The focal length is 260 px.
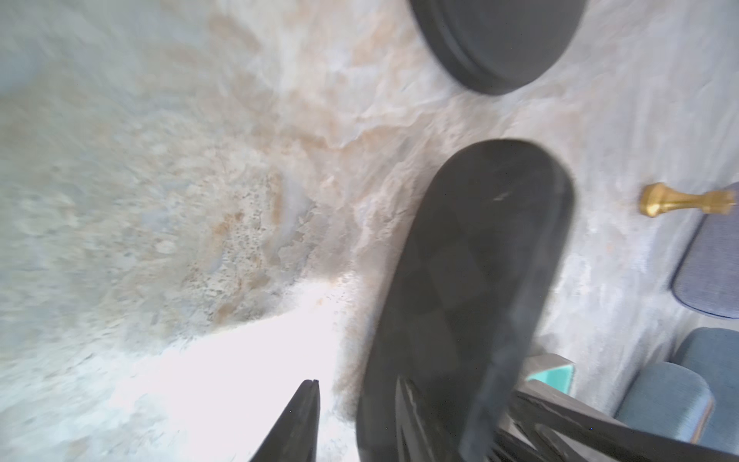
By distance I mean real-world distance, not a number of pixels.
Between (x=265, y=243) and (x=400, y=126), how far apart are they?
0.253ft

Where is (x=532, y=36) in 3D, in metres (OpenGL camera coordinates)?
(0.082, 0.091, -0.121)

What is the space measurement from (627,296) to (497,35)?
282mm

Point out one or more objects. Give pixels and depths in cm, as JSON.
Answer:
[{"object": "case", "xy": [472, 279], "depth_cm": 10.0}]

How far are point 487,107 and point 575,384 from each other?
265 mm

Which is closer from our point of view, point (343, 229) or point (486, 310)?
point (486, 310)

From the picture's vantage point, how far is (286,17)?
9.1 centimetres

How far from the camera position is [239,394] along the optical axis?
0.11m

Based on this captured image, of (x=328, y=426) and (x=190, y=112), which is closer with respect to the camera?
(x=190, y=112)

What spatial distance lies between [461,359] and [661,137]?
0.27m

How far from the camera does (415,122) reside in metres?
0.12

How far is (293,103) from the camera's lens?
9.8 cm

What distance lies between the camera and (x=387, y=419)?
0.11 meters

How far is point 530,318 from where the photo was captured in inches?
3.60

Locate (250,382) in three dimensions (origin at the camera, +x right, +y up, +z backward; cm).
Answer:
(-4.7, -5.7, -11.3)

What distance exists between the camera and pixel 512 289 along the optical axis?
0.09m

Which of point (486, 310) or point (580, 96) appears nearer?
point (486, 310)

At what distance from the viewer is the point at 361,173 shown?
115 millimetres
